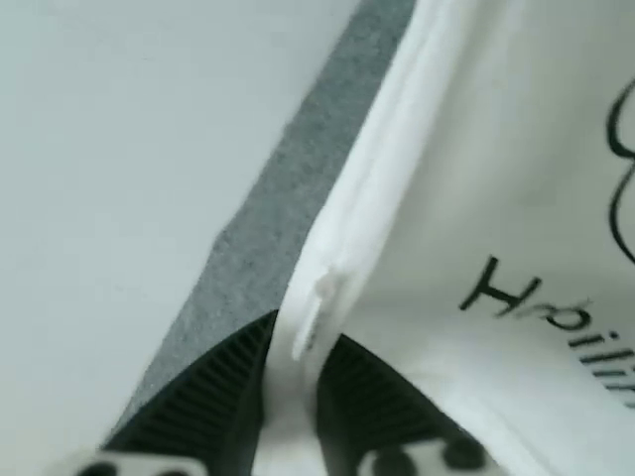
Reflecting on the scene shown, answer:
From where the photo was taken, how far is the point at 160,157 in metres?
0.330

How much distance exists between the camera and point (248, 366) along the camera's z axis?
0.105m

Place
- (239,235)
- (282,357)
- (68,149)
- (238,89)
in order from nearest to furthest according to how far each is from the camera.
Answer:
(282,357) → (68,149) → (238,89) → (239,235)

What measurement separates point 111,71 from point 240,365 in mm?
251

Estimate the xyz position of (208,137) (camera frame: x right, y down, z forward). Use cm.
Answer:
(-8.1, -7.7, 33.9)

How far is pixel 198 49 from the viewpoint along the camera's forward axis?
0.994ft

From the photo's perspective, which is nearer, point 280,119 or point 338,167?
point 338,167

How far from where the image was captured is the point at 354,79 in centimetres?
30.5

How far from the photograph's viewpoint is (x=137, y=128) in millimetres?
311

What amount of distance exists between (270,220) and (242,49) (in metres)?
0.124

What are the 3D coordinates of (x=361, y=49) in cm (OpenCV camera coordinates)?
(3.1, -12.9, 30.6)

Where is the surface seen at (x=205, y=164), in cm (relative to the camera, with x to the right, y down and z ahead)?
(-8.6, -5.8, 34.9)

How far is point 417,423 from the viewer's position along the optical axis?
85mm

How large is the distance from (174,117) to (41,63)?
8.4 cm

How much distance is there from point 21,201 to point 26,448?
0.276m

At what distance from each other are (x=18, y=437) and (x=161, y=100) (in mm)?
349

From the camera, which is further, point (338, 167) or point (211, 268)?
point (211, 268)

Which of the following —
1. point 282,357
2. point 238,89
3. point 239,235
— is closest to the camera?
point 282,357

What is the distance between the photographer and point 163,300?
0.397 meters

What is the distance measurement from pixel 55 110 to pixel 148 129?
5.7 cm

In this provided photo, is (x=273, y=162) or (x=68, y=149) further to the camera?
(x=273, y=162)

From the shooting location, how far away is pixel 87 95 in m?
0.285

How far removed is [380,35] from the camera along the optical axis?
0.296 m
